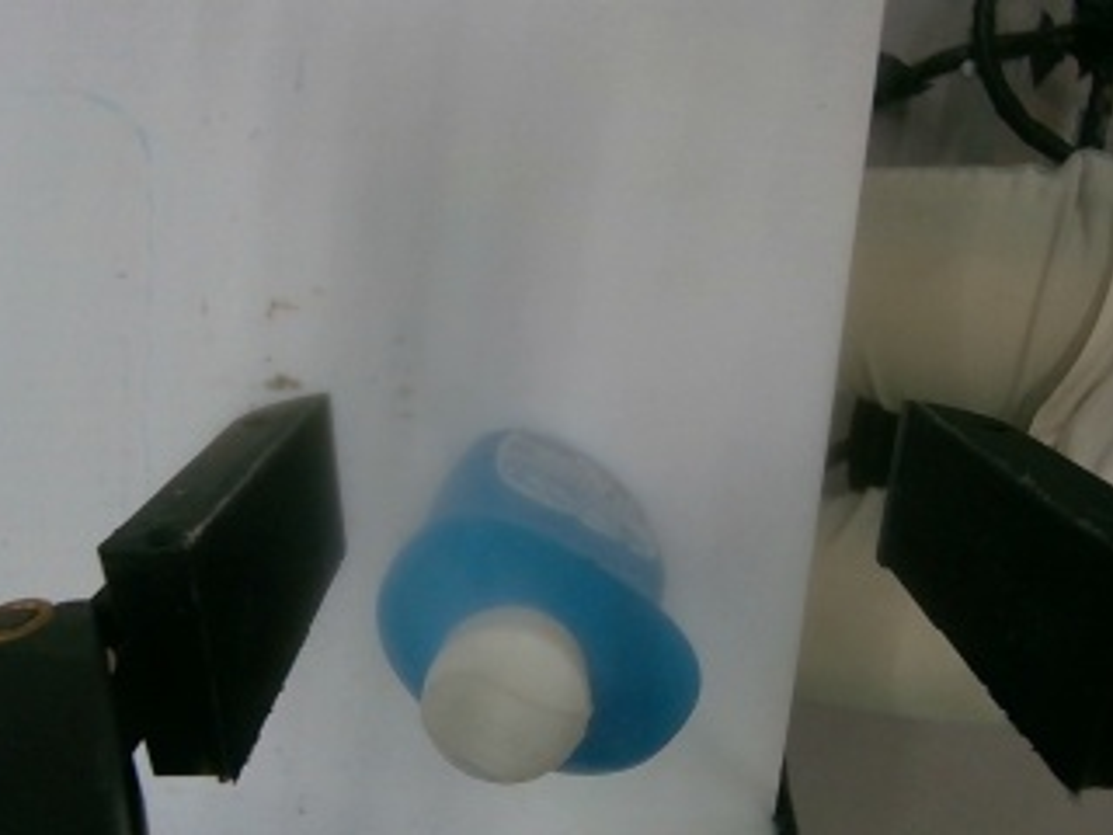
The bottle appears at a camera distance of 6 in.
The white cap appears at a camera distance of 6 in.
